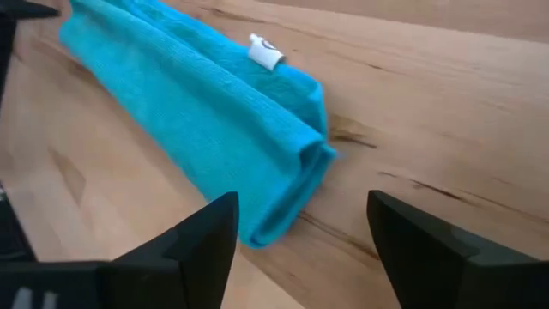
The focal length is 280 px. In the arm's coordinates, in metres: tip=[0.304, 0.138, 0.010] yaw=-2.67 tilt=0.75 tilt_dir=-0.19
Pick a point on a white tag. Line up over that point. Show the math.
White tag: at (265, 51)
Spot straight below the gripper: (330, 199)
Offset right in the picture ≈ -0.034 m
Offset up in the picture ≈ 0.076 m
Picture right, in the arm's axes = (cos(yaw), sin(yaw)) = (cos(-2.67), sin(-2.67)) = (-0.891, -0.454)
Picture up, in the arm's axes = (-sin(yaw), cos(yaw)) = (0.454, -0.891)
Move = offset right × picture right + offset up × picture up = -0.034 × (-0.891, -0.454) + 0.076 × (0.454, -0.891) = (0.065, -0.052) m
New position = tip + move = (0.304, 0.138) + (0.065, -0.052) = (0.369, 0.086) m
Length of the move = √(0.065² + (-0.052)²) = 0.083 m
Lined up already (within 0.02 m)? 0.083 ≥ 0.02, so no
